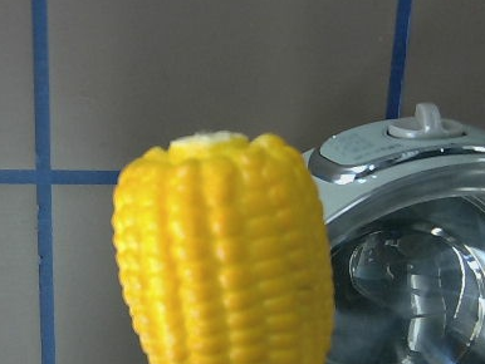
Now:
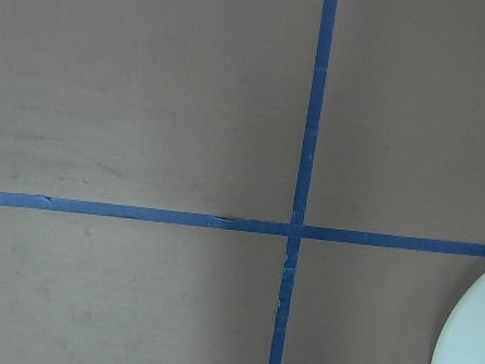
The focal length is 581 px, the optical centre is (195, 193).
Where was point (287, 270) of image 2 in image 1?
[42, 221]
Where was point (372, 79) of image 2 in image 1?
out of view
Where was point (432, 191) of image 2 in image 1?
[187, 118]
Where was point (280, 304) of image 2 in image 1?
[42, 261]
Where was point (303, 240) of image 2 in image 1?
[54, 186]
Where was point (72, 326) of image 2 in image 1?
out of view
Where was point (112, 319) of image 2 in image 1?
out of view
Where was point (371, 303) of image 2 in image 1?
hidden
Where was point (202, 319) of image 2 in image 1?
out of view
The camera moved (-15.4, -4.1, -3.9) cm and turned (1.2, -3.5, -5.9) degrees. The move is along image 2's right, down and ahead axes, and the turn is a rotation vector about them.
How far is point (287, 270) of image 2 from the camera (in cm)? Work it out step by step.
In image 1: (42, 221)
Lens distortion: small
With the camera's turn undone = (42, 221) rotated by (-1.2, 3.5, 5.9) degrees = (77, 219)
Disparity in x = 77 − 287 = -210 px
Pixels from centre = 77 − 195 = -118 px
Depth = (focal length × move right − pixels from centre × move ahead) / disparity = (581 × (-15.4) − (-118) × (-3.9)) / (-210) = (-8947.4 − 460.2) / (-210) = -9407.6 / (-210) = 44.8 cm
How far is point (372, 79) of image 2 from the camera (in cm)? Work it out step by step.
In image 1: out of view, so can't triangulate
Depth by eye ≈ 42.0 cm
